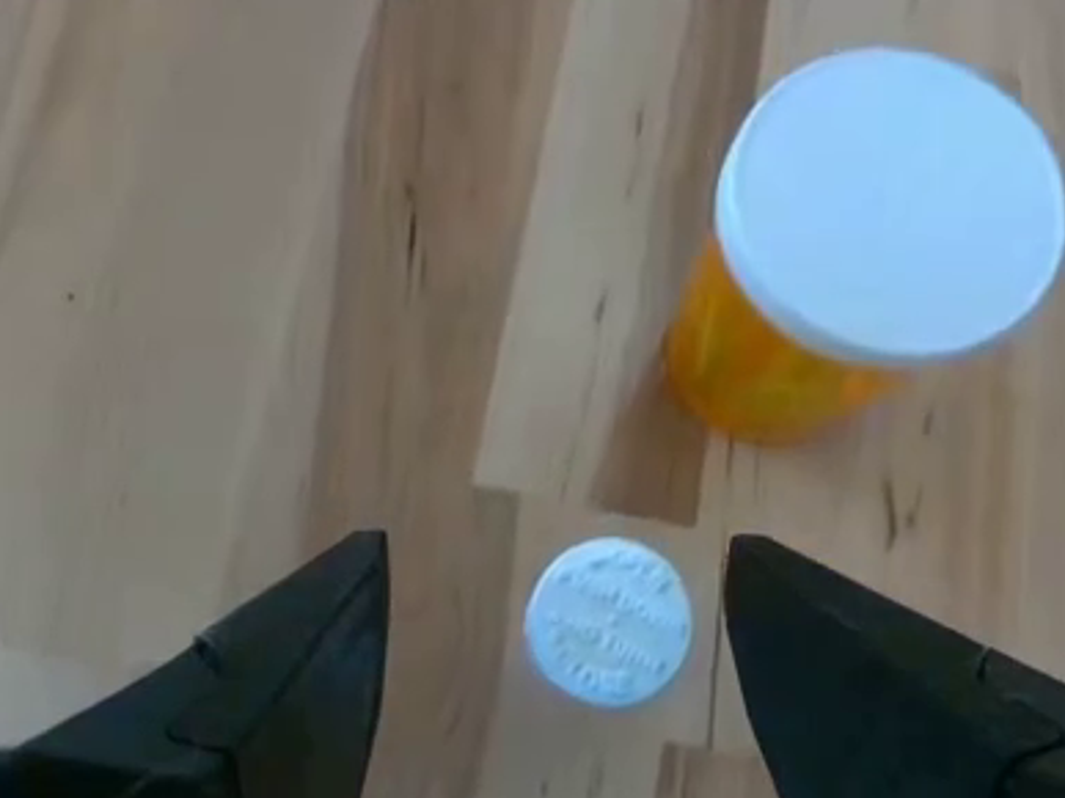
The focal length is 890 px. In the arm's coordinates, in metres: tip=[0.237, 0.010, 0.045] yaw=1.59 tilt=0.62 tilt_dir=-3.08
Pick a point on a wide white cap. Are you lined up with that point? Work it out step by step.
Wide white cap: pixel (870, 235)
Spot straight below the gripper: (557, 611)
Gap right in the picture ≈ 0.039 m
Gap up in the picture ≈ 0.043 m
Picture right, in the arm's axes = (cos(yaw), sin(yaw)) = (cos(1.59), sin(1.59)) = (-0.019, 1.000)
Picture up, in the arm's axes = (-sin(yaw), cos(yaw)) = (-1.000, -0.019)
Move = gap right × picture right + gap up × picture up = 0.039 × (-0.019, 1.000) + 0.043 × (-1.000, -0.019) = (-0.044, 0.038) m
Goal = tip + move = (0.237, 0.010) + (-0.044, 0.038) = (0.193, 0.048) m
Distance to move = √((-0.044)² + 0.038²) = 0.058 m
Lined up (within 0.02 m)? 0.058 ≥ 0.02, so no
